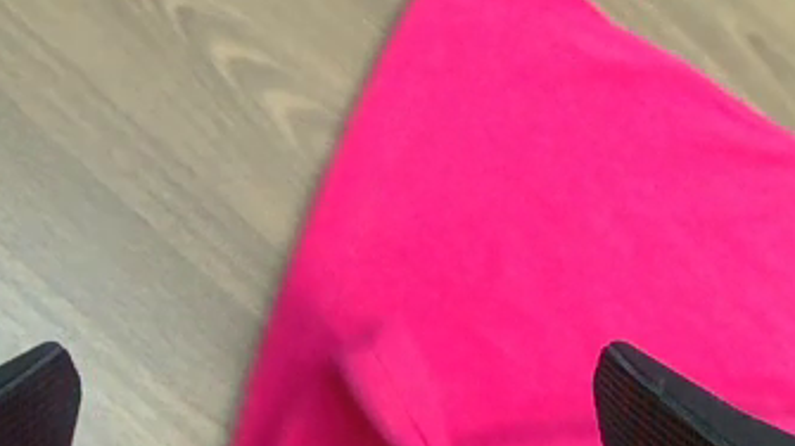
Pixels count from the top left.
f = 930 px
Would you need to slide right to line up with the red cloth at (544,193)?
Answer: Yes
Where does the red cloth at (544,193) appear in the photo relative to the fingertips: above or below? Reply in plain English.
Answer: In the photo, the red cloth at (544,193) is above the fingertips.
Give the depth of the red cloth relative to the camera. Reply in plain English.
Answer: The photo places the red cloth at a depth of 12.5 inches.
